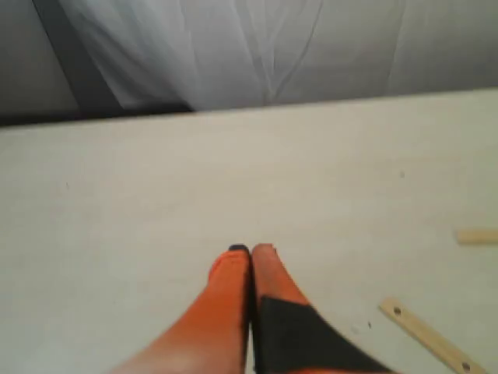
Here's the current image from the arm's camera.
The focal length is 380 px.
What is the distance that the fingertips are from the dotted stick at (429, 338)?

It's 35.3 centimeters.

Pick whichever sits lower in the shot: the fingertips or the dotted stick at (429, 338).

The dotted stick at (429, 338) is lower in the shot.

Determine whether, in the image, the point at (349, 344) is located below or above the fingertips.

In the image, the point at (349, 344) is below the fingertips.

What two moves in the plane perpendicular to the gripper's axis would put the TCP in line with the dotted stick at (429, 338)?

Move 18.0 centimeters to the right and 22.4 centimeters down.

